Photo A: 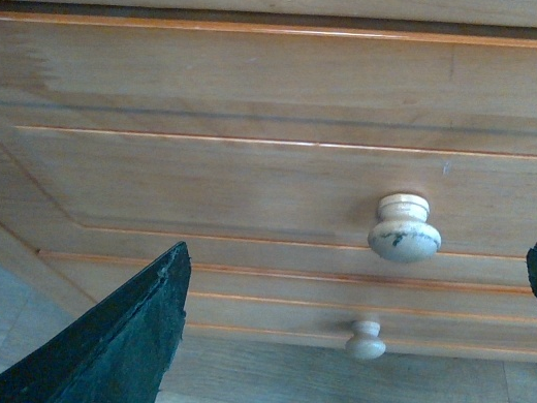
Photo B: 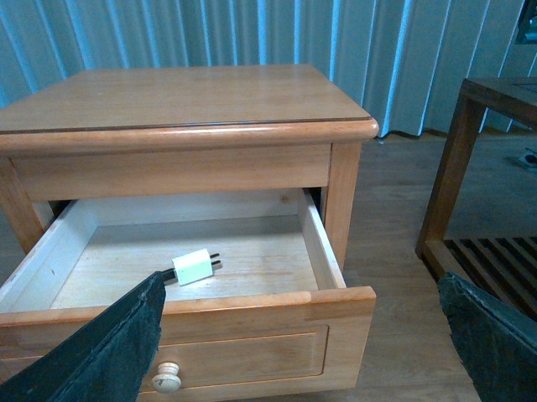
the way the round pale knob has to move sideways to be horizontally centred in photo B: right.
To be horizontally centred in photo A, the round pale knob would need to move left.
